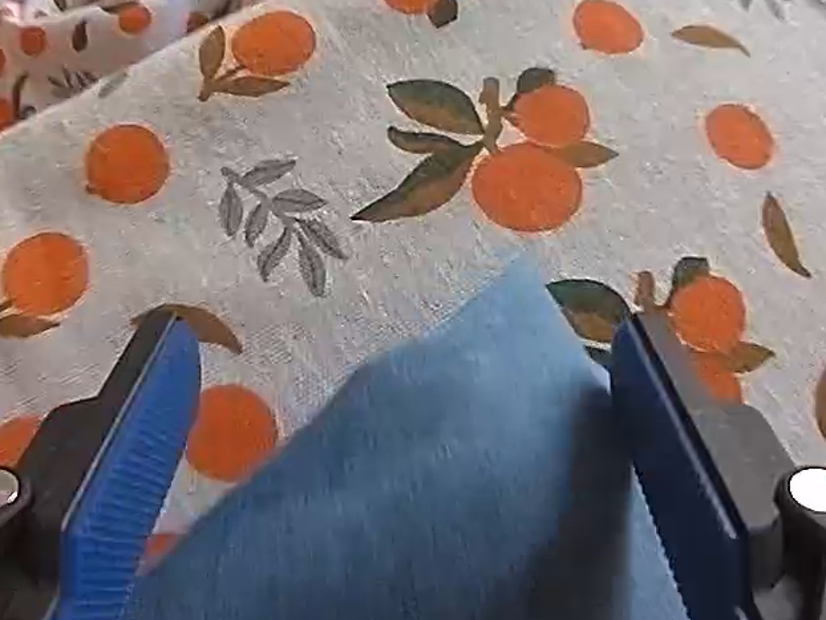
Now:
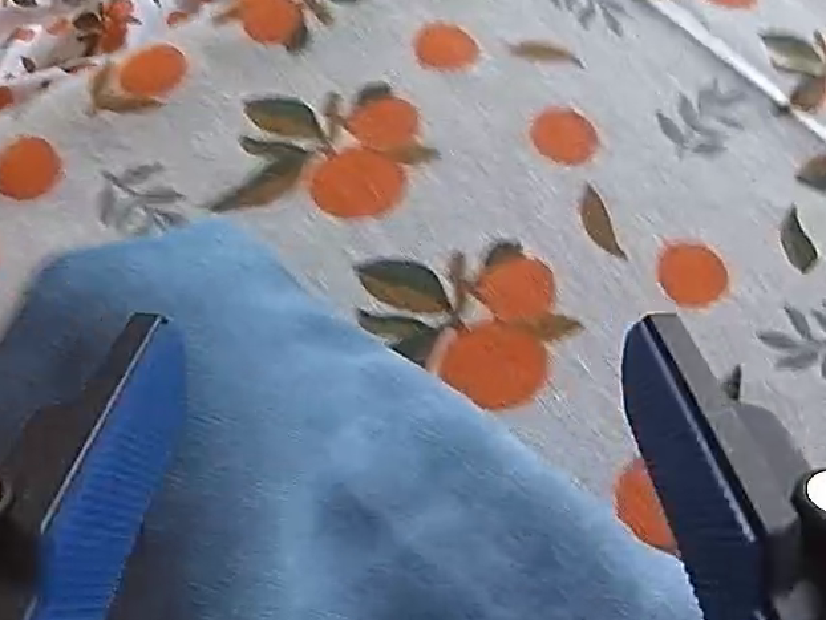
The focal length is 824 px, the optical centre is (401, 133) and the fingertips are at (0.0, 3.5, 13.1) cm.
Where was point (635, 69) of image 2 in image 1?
[800, 62]
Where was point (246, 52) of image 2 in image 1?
[385, 23]
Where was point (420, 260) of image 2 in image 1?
[604, 281]
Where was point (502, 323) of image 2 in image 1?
[695, 352]
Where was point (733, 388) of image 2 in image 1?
out of view
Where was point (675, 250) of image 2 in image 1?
out of view
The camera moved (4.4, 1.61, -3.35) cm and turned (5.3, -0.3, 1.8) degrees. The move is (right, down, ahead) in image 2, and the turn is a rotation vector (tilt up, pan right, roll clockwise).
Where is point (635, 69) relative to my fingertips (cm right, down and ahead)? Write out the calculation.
In image 1: (800, 62)
Lens distortion: too large to triangulate
Depth by eye ≈ 25.7 cm
Right of the camera ≈ 7.5 cm
Down from the camera ≈ -2.1 cm
From the fingertips = (right, down, depth) − fingertips = (7.5, -2.1, 25.7) − (0.0, 3.5, 13.1) = (7.5, -5.6, 12.6) cm
Between the fingers? no
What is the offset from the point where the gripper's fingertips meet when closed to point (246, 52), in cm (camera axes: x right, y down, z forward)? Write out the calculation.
In image 1: (385, 23)
Lens distortion: small
Without the rotation = (385, 23) rotated by (-5.3, 0.3, -1.8) degrees = (387, 100)
Shift in x = 387 − 246 = 141 px
Pixels from centre = 387 − 401 = -14 px
Depth = (focal length × move right − pixels from centre × move ahead) ÷ shift = (824 × 4.4 − (-14) × (-3.35)) ÷ 141 = (3625.6 − 46.9) ÷ 141 = 3578.7 ÷ 141 = 25.4 cm
Right of the camera = (x − centre x) × depth ÷ focal length = (246 − 401) × 25.4 ÷ 824 = -4.8 cm
Down from the camera = (y − centre y) × depth ÷ focal length = (52 − 133) × 25.4 ÷ 824 = -2.5 cm
From the fingertips = (right, down, depth) − fingertips = (-4.8, -2.5, 25.4) − (0.0, 3.5, 13.1) = (-4.8, -6.0, 12.3) cm
Between the fingers? no
